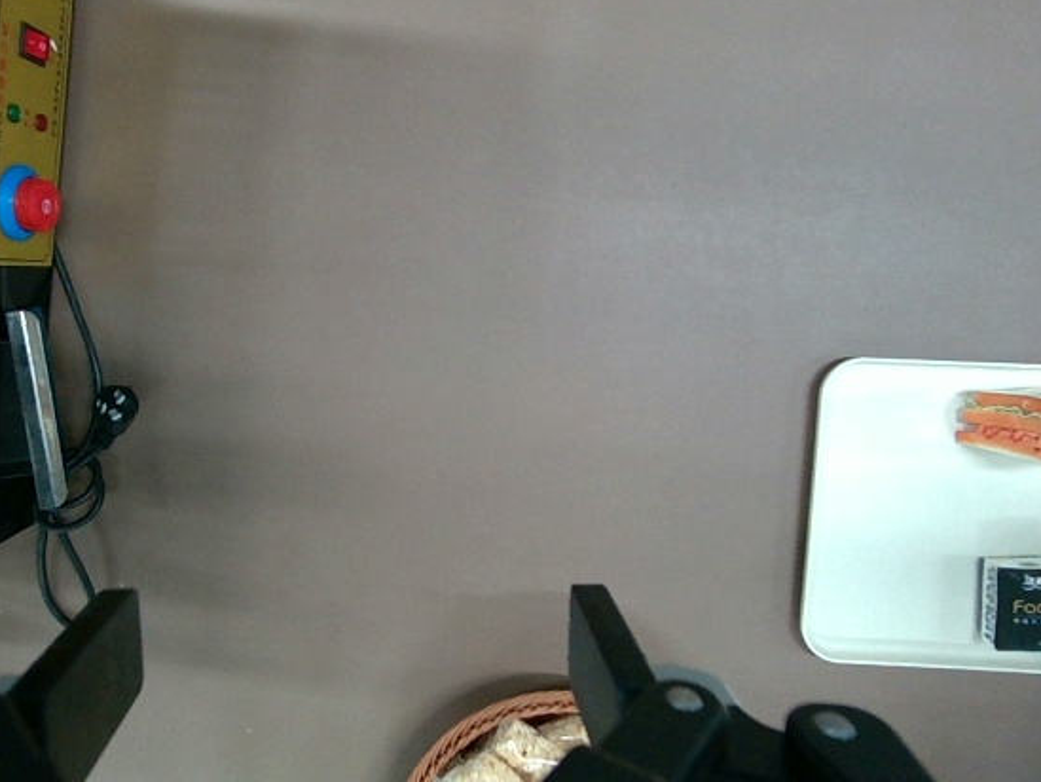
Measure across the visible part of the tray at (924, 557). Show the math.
Physical size ≈ 25.4 cm
Opposite edges: (920, 664), (932, 361)
Size in pixels = √((932 - 920)² + (664 - 361)²) = 303 px
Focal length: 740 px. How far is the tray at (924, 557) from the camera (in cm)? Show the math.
Depth = focal length × physical size / size in pixels = 740 × 25.4 / 303 = 62.0 cm
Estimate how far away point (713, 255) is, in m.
0.592
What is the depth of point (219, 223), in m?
0.594
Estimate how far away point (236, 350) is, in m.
0.603
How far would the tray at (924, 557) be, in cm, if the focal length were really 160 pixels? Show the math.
Depth = focal length × physical size / size in pixels = 160 × 25.4 / 303 = 13.4 cm
